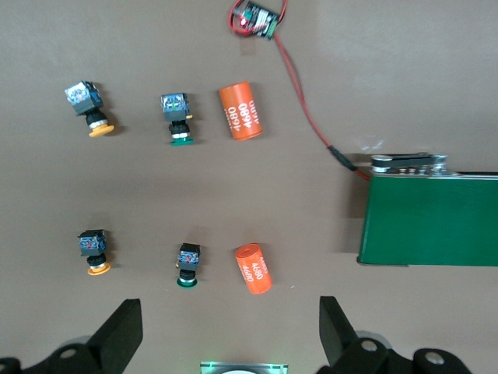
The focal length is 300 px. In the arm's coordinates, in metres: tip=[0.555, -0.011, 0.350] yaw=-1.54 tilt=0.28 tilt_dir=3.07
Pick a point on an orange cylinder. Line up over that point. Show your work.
Orange cylinder: at (237, 100)
Going straight down, the gripper lands at: (250, 150)
Error right in the picture ~ -0.015 m
Error up in the picture ~ 0.083 m
Picture right, in the arm's axes = (cos(yaw), sin(yaw)) = (cos(-1.54), sin(-1.54)) = (0.031, -1.000)
Picture up, in the arm's axes = (-sin(yaw), cos(yaw)) = (1.000, 0.031)
Move = error right * picture right + error up * picture up = -0.015 * (0.031, -1.000) + 0.083 * (1.000, 0.031) = (0.083, 0.018) m
Goal = tip + move = (0.555, -0.011) + (0.083, 0.018) = (0.638, 0.007) m
Distance to move = sqrt(0.083**2 + 0.018**2) = 0.085 m
Lined up to begin with (within 0.02 m)? 0.085 >= 0.02, so no
